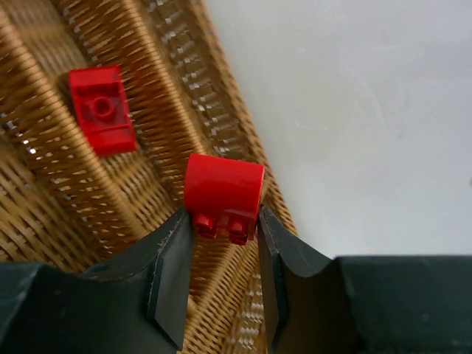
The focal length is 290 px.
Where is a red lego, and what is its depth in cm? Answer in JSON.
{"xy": [97, 88], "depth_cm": 19.2}
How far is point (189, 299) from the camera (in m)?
0.198
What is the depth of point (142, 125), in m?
0.234
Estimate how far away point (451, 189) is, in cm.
38.5
